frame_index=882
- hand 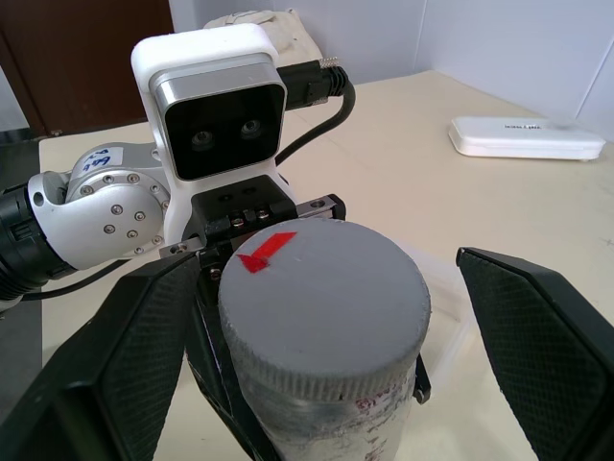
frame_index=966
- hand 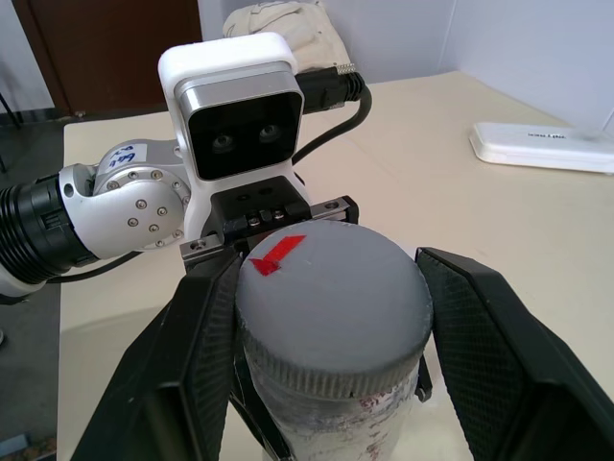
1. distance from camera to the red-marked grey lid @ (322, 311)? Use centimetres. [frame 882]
In camera coordinates, the red-marked grey lid @ (322, 311) has a depth of 8.1 cm.
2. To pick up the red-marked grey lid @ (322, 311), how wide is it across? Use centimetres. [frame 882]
Width-wise, the red-marked grey lid @ (322, 311) comes in at 4.7 cm.
